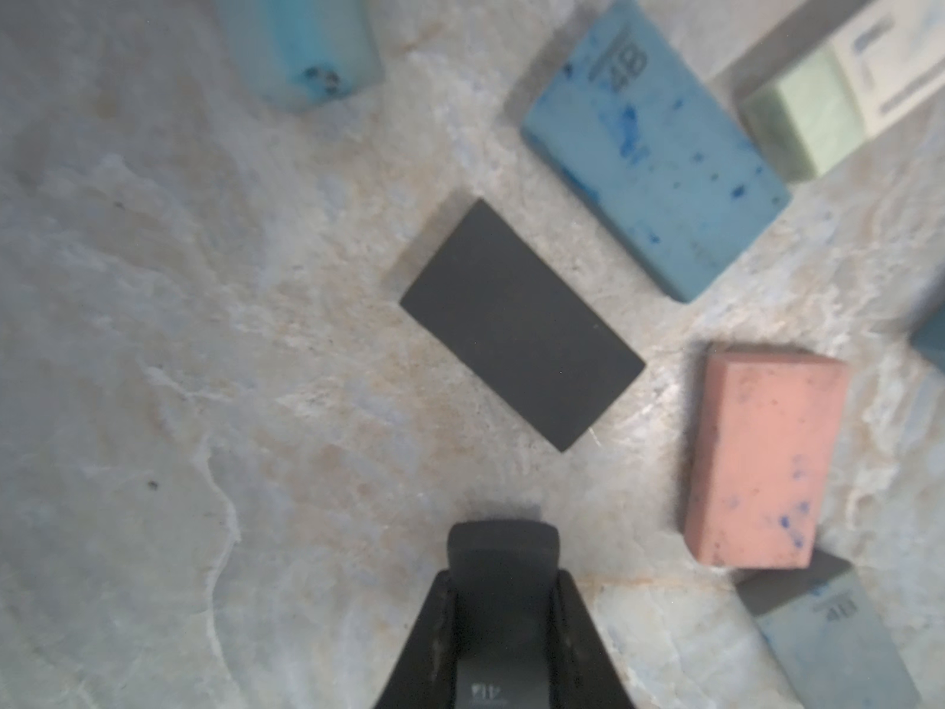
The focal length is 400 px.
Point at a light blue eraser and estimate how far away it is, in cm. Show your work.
Pixel: (625, 122)
Opposite edges: (569, 59), (743, 249)
Apparent size = √((743 - 569)² + (249 - 59)²) = 258 px
Actual size ≈ 4.4 cm
Distance = focal length × actual size / apparent size = 400 × 4.4 / 258 = 6.8 cm
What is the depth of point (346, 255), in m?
0.084
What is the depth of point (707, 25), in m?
0.072
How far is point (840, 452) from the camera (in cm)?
9.2
